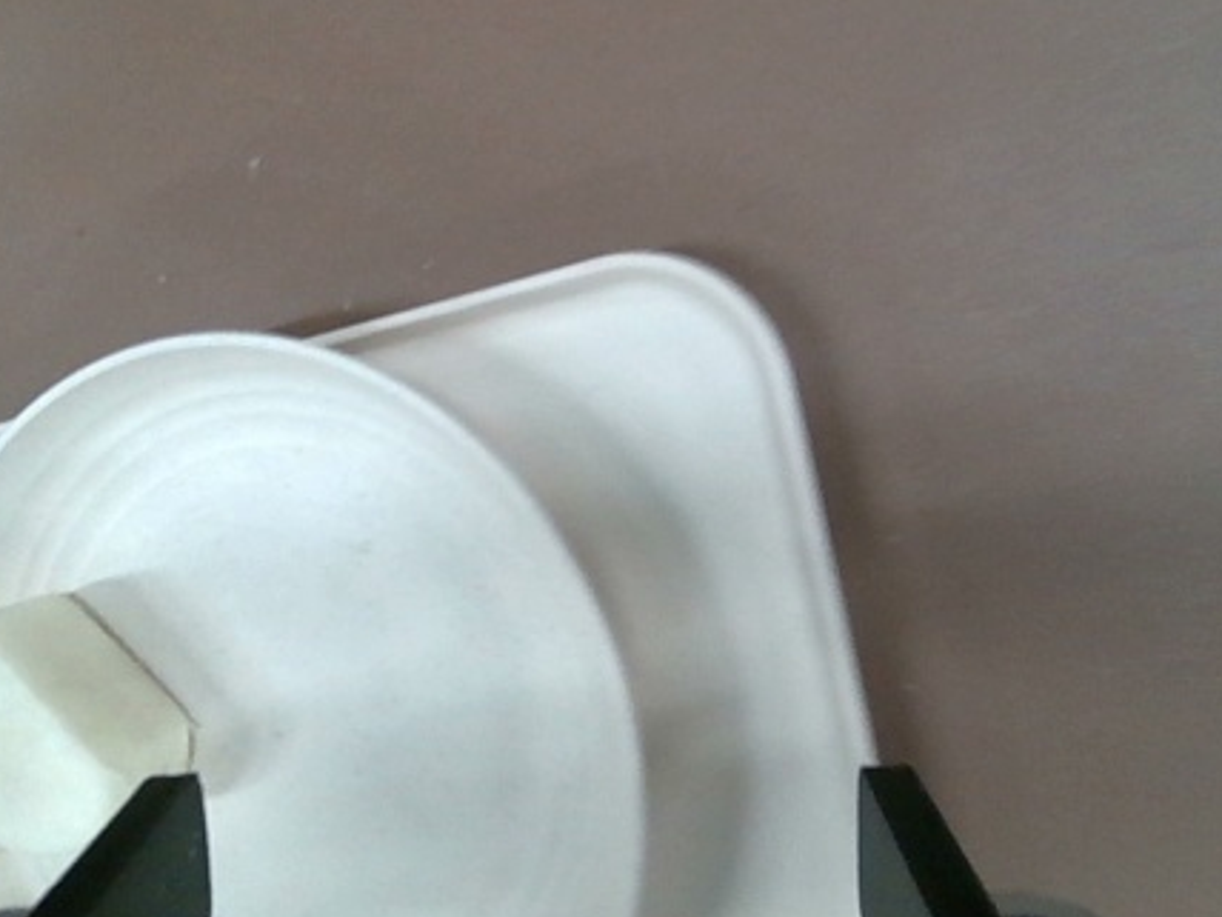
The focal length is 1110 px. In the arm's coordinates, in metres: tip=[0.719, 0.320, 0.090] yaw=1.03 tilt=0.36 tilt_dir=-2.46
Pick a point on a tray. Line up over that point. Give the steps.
Tray: at (760, 498)
Spot straight below the gripper: (687, 653)
Error right in the image ≈ 0.017 m
Error up in the image ≈ 0.035 m
Image right, in the arm's axes = (cos(yaw), sin(yaw)) = (cos(1.03), sin(1.03)) = (0.515, 0.857)
Image up, in the arm's axes = (-sin(yaw), cos(yaw)) = (-0.857, 0.515)
Move = error right · image right + error up · image up = 0.017 · (0.515, 0.857) + 0.035 · (-0.857, 0.515) = (-0.021, 0.033) m
Goal = tip + move = (0.719, 0.320) + (-0.021, 0.033) = (0.698, 0.353) m
Length of the move = √((-0.021)² + 0.033²) = 0.039 m
Lined up already (within 0.02 m)? 0.039 ≥ 0.02, so no
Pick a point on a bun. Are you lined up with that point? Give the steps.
Bun: at (29, 712)
Spot straight below the gripper: (687, 653)
Error right in the image ≈ -0.147 m
Error up in the image ≈ -0.015 m
Image right, in the arm's axes = (cos(yaw), sin(yaw)) = (cos(1.03), sin(1.03)) = (0.515, 0.857)
Image up, in the arm's axes = (-sin(yaw), cos(yaw)) = (-0.857, 0.515)
Move = error right · image right + error up · image up = -0.147 · (0.515, 0.857) + (-0.015) · (-0.857, 0.515) = (-0.063, -0.134) m
Goal = tip + move = (0.719, 0.320) + (-0.063, -0.134) = (0.656, 0.186) m
Length of the move = √((-0.063)² + (-0.134)²) = 0.148 m
Lined up (within 0.02 m)? 0.148 ≥ 0.02, so no
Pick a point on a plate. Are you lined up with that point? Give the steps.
Plate: at (372, 667)
Spot straight below the gripper: (687, 653)
Error right in the image ≈ -0.080 m
Error up in the image ≈ -0.008 m
Image right, in the arm's axes = (cos(yaw), sin(yaw)) = (cos(1.03), sin(1.03)) = (0.515, 0.857)
Image up, in the arm's axes = (-sin(yaw), cos(yaw)) = (-0.857, 0.515)
Move = error right · image right + error up · image up = -0.080 · (0.515, 0.857) + (-0.008) · (-0.857, 0.515) = (-0.034, -0.073) m
Goal = tip + move = (0.719, 0.320) + (-0.034, -0.073) = (0.685, 0.247) m
Length of the move = √((-0.034)² + (-0.073)²) = 0.081 m
Lined up (within 0.02 m)? 0.081 ≥ 0.02, so no
